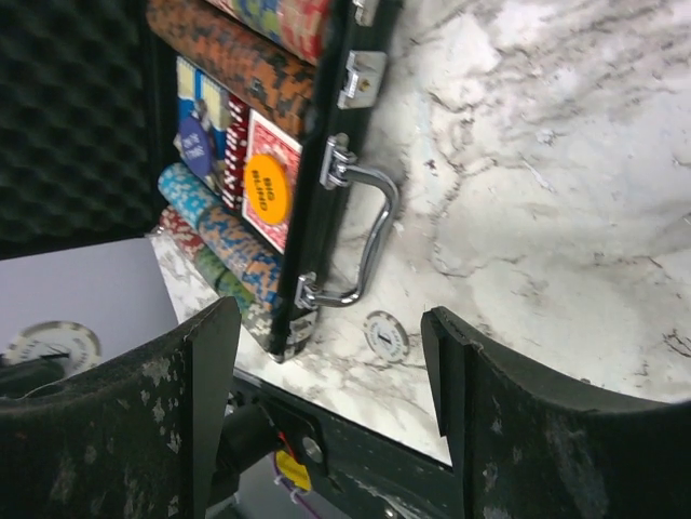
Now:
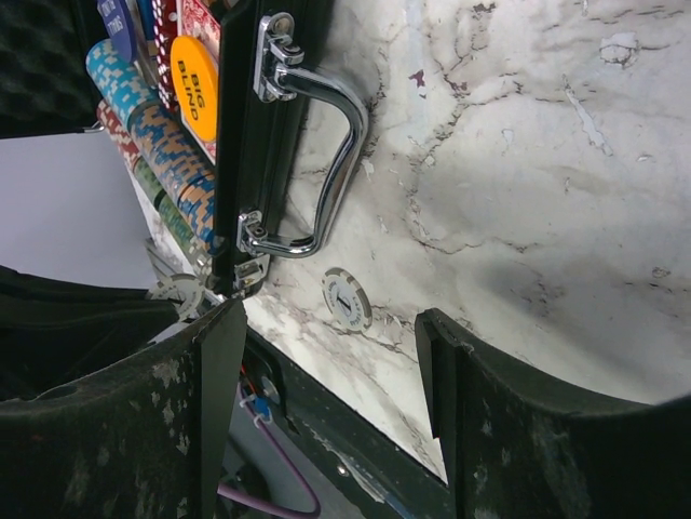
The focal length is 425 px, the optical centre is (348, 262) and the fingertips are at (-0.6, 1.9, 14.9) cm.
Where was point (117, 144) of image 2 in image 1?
[178, 241]
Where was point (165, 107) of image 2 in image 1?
[228, 207]
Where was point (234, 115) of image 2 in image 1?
[305, 200]
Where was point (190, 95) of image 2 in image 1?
[261, 193]
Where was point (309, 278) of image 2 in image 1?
[351, 327]
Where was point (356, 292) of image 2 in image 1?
[395, 326]
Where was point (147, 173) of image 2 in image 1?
[208, 260]
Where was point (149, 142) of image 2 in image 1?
[217, 233]
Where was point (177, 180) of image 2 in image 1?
[243, 258]
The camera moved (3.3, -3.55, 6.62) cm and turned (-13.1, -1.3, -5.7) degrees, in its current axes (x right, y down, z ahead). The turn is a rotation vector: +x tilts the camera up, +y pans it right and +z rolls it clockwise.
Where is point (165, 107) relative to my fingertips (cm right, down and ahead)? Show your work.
Match in image 1: (228, 207)
Lens distortion: small
Without the rotation = (228, 207) rotated by (13.1, 1.3, 5.7) degrees = (243, 92)
Disparity in x = 243 − 165 = 78 px
Pixels from centre = 243 − 348 = -105 px
Depth = (focal length × move right − pixels from centre × move ahead) ÷ disparity = (425 × 3.3 − (-105) × 6.62) ÷ 78 = (1402.5 − (-695.1)) ÷ 78 = 2097.6 ÷ 78 = 26.9 cm
Right of the camera = (x − centre x) × depth ÷ focal length = (165 − 348) × 26.9 ÷ 425 = -11.6 cm
Down from the camera = (y − centre y) × depth ÷ focal length = (107 − 262) × 26.9 ÷ 425 = -9.8 cm
From the fingertips = (right, down, depth) − fingertips = (-11.6, -9.8, 26.9) − (-0.6, 1.9, 14.9) = (-11.0, -11.7, 12.0) cm
If I closed now, would that point be between the fingertips? no
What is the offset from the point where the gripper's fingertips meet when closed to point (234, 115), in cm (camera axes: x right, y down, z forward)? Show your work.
Match in image 1: (305, 200)
Lens distortion: small
Without the rotation = (305, 200) rotated by (13.1, 1.3, 5.7) degrees = (324, 92)
Disparity in x = 324 − 234 = 90 px
Pixels from centre = 324 − 348 = -24 px
Depth = (focal length × move right − pixels from centre × move ahead) ÷ disparity = (425 × 3.3 − (-24) × 6.62) ÷ 90 = (1402.5 − (-158.88)) ÷ 90 = 1561.38 ÷ 90 = 17.3 cm
Right of the camera = (x − centre x) × depth ÷ focal length = (234 − 348) × 17.3 ÷ 425 = -4.6 cm
Down from the camera = (y − centre y) × depth ÷ focal length = (115 − 262) × 17.3 ÷ 425 = -6.0 cm
From the fingertips = (right, down, depth) − fingertips = (-4.6, -6.0, 17.3) − (-0.6, 1.9, 14.9) = (-4.0, -7.9, 2.4) cm
If I closed now, would that point be between the fingertips? no
